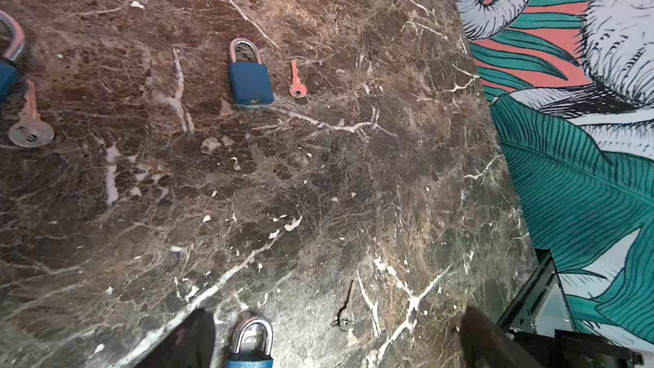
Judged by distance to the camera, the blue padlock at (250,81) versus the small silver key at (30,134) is farther.
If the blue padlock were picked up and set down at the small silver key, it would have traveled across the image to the left.
